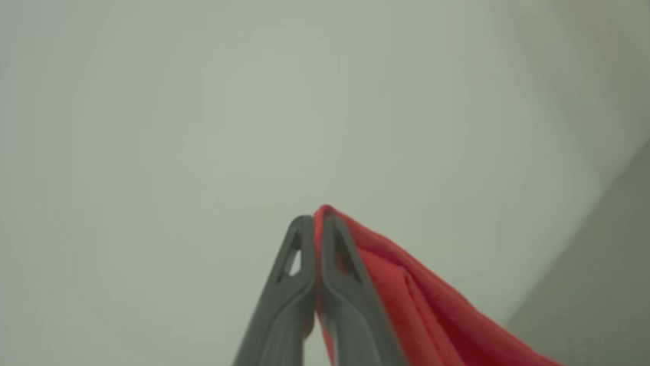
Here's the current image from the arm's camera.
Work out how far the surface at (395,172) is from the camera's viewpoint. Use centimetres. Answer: 63.4 centimetres
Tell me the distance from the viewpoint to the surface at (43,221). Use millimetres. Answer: 416 millimetres
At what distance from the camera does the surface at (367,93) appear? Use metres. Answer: 0.630 metres
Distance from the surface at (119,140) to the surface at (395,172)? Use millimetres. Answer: 413 millimetres
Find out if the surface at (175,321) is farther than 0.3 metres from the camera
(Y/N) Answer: Y
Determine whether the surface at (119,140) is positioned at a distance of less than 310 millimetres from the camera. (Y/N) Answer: N
